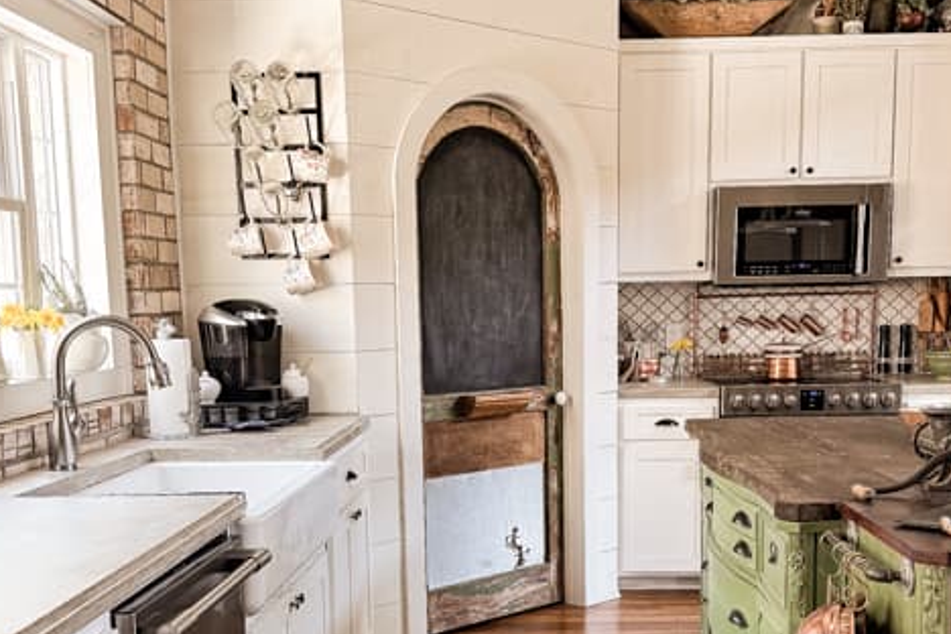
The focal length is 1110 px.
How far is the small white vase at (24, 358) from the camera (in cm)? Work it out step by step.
Opposite edges: (21, 330), (21, 382)
Physical span ≈ 13.7 cm
Span in pixels = 382 - 330 = 52 px
Depth = focal length * physical span / span in pixels = 1110 * 13.7 / 52 = 292.4 cm
